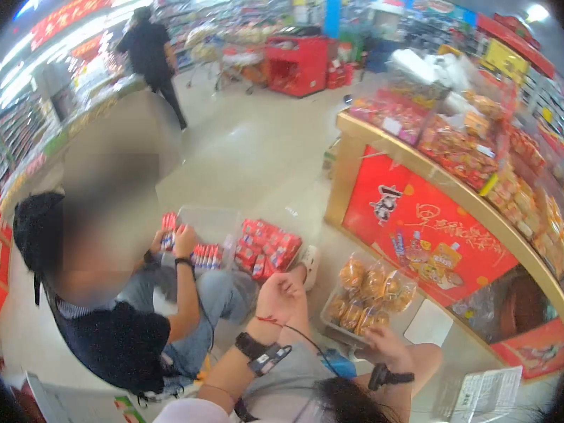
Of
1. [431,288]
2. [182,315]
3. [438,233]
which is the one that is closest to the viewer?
[182,315]

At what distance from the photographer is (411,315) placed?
953 millimetres

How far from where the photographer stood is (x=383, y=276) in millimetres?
694

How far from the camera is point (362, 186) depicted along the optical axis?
968 mm

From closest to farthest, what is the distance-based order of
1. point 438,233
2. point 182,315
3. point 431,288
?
point 182,315 < point 438,233 < point 431,288

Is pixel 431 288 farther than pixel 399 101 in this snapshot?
Yes

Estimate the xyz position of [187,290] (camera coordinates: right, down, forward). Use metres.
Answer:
(-0.279, 0.232, 0.566)

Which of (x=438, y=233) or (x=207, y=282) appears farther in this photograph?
(x=438, y=233)

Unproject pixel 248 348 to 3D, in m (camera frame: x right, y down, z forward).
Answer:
(-0.061, 0.241, 0.325)

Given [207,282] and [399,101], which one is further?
[399,101]

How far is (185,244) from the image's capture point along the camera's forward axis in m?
0.645

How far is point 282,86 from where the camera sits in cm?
256.1

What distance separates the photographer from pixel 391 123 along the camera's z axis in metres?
0.688

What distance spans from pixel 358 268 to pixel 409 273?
0.551 metres

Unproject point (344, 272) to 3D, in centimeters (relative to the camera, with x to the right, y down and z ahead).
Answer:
(21.6, 21.3, 71.5)

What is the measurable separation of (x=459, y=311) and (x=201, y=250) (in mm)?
1454

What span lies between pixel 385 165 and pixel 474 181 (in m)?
0.370

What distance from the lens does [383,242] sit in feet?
3.435

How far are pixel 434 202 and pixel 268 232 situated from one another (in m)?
0.793

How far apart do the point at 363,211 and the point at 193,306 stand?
0.886 m

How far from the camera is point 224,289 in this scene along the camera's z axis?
0.618 metres

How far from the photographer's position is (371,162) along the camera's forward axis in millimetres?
847

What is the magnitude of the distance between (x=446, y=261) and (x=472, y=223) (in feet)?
0.893
